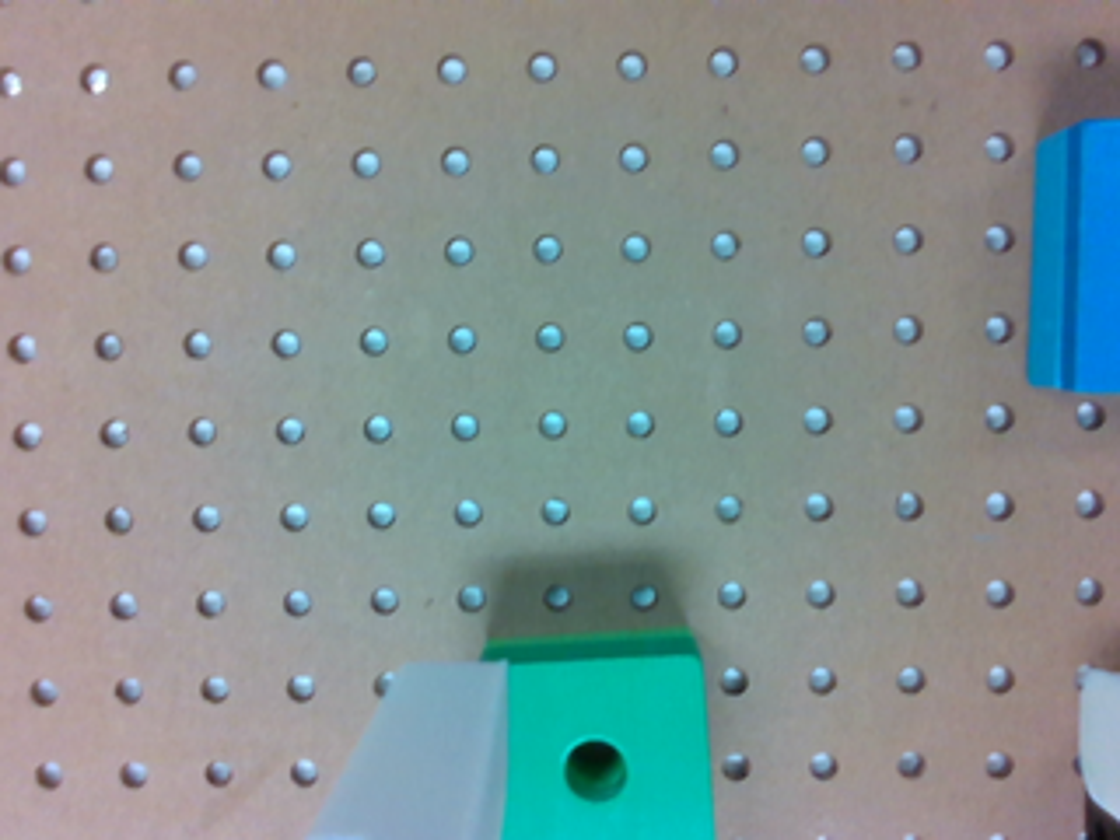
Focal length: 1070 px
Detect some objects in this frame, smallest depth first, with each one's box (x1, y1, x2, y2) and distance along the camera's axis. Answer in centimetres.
1. blue block: [1029, 119, 1120, 392]; 27.2 cm
2. green block: [483, 630, 714, 840]; 27.5 cm

